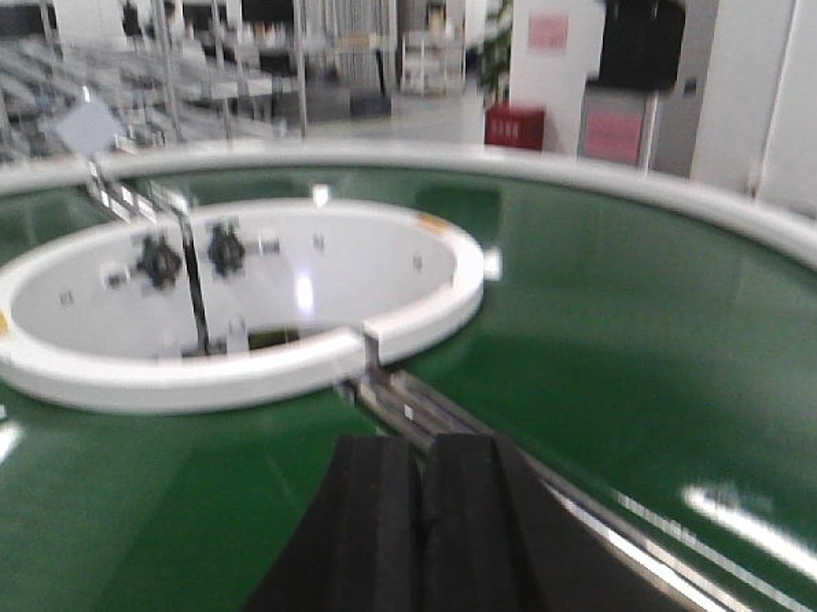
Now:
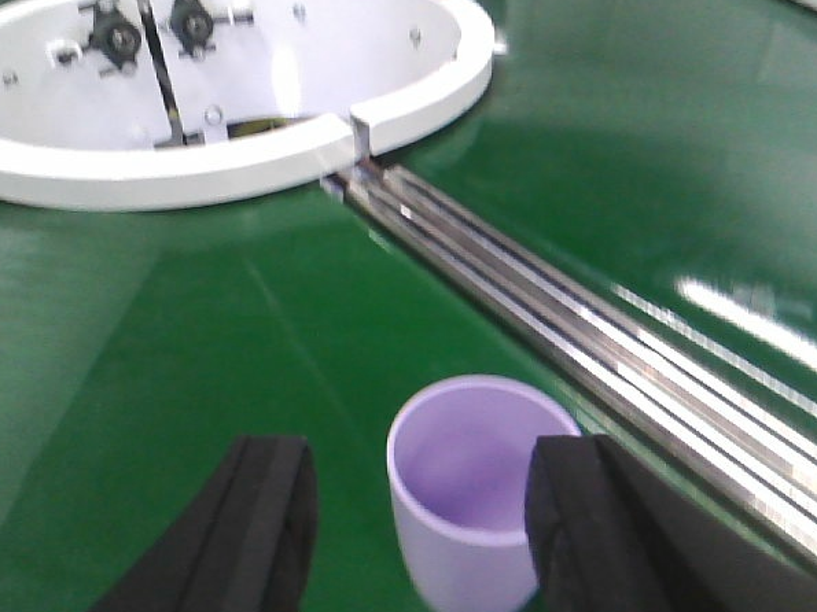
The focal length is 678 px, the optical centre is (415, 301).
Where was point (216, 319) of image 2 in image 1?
[238, 509]
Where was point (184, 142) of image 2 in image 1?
[211, 351]
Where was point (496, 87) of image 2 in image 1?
[488, 305]
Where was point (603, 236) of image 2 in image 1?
[584, 435]
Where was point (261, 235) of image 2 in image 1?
[281, 433]
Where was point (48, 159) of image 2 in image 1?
[102, 368]
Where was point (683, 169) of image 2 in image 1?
[652, 377]
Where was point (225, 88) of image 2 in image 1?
[250, 304]
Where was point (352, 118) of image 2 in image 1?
[363, 334]
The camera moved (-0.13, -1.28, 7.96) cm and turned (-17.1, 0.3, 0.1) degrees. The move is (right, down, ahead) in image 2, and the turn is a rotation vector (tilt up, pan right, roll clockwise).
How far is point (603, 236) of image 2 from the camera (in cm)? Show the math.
In image 1: (584, 435)
Lens distortion: small
With the camera's turn undone = (584, 435) rotated by (17.1, -0.3, -0.1) degrees = (578, 230)
Disparity in x = 578 - 603 = -25 px
Pixels from centre = 578 - 415 = 163 px
Depth = (focal length * move right - pixels from centre * move ahead) / disparity = (678 * (-0.13) - 163 * 7.96) / (-25) = (-88.14 - 1297.48) / (-25) = -1385.62 / (-25) = 55.4 cm
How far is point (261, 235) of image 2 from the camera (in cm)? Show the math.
In image 1: (281, 433)
Lens distortion: small
With the camera's turn undone = (281, 433) rotated by (17.1, -0.3, -0.1) degrees = (279, 229)
Disparity in x = 279 - 261 = 18 px
Pixels from centre = 279 - 415 = -136 px
Depth = (focal length * move right - pixels from centre * move ahead) / disparity = (678 * (-0.13) - (-136) * 7.96) / 18 = (-88.14 - (-1082.56)) / 18 = 994.42 / 18 = 55.2 cm
